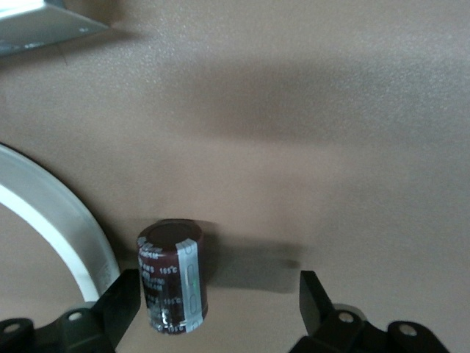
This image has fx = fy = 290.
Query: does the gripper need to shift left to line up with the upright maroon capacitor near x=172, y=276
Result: yes
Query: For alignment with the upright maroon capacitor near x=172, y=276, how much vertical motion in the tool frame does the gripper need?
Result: up 1 in
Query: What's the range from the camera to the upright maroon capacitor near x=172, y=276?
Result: around 5 in
